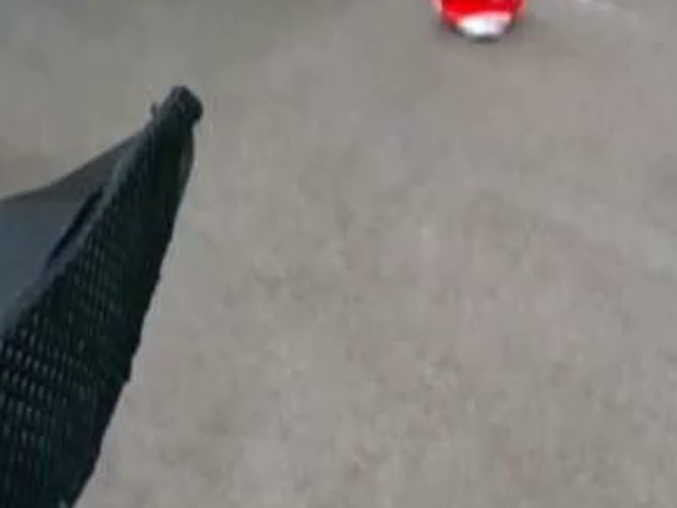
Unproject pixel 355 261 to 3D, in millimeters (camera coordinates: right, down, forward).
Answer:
(18, 5, 677)

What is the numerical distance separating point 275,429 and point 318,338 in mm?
77

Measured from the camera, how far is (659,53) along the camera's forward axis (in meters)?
0.93

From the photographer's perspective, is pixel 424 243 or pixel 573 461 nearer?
pixel 573 461

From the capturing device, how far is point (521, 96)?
87.1cm

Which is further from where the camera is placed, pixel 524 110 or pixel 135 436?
pixel 524 110

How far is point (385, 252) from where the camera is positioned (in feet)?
2.25

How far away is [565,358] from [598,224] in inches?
6.21

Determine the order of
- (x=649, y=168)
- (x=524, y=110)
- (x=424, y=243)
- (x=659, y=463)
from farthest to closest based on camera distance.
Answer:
(x=524, y=110) → (x=649, y=168) → (x=424, y=243) → (x=659, y=463)

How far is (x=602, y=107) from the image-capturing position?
847mm

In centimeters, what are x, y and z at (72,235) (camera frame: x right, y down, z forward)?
(-2.9, -0.2, 9.3)

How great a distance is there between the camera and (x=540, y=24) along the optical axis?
3.259 feet

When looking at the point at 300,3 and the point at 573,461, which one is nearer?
the point at 573,461

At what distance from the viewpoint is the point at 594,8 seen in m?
1.03

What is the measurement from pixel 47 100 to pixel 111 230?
0.86m

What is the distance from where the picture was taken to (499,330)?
0.61 m

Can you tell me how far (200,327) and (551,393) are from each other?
0.900 ft

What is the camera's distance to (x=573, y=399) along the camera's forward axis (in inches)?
21.84

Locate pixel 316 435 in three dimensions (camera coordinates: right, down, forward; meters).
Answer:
(-0.012, 0.093, 0.552)

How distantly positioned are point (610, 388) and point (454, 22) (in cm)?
51.3

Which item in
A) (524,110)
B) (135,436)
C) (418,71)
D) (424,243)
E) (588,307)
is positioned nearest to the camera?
(135,436)

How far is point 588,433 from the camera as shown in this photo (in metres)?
0.53

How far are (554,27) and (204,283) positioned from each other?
1.845ft
